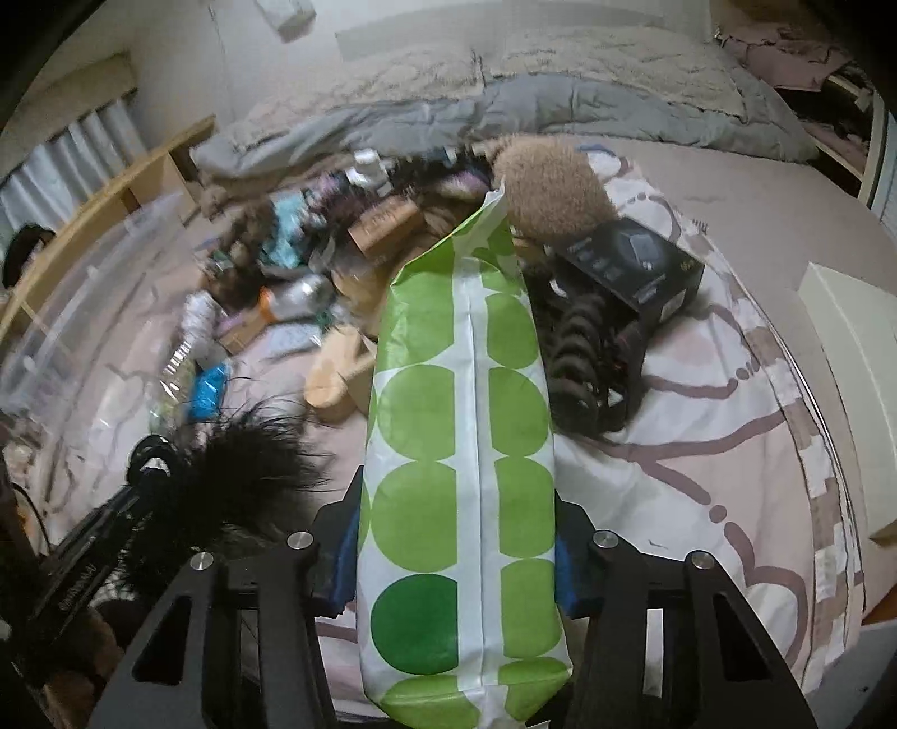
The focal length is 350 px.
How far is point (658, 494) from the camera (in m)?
0.179
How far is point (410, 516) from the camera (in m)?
0.076
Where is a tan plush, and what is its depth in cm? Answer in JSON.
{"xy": [555, 198], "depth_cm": 27.2}
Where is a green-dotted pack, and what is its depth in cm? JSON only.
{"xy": [459, 621], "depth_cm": 6.5}
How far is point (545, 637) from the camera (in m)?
0.064
